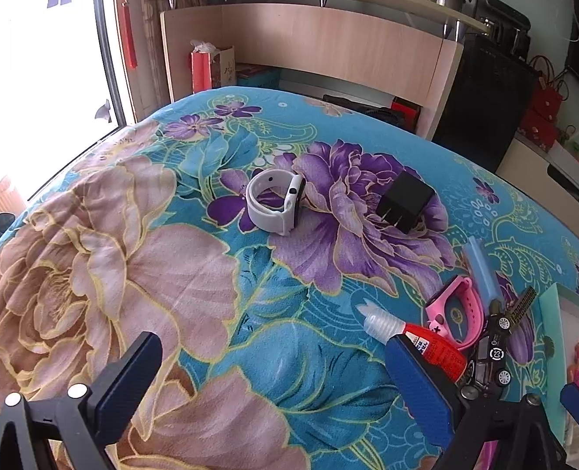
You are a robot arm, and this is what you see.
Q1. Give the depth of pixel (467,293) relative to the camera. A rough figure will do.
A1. Pixel (467,293) sits about 7 inches away.

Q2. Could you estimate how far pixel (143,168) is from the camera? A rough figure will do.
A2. Close to 9 inches.

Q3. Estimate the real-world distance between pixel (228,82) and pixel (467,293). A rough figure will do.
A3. Best guess: 54 inches.

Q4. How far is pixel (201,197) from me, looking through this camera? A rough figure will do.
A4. It's 9 inches away.

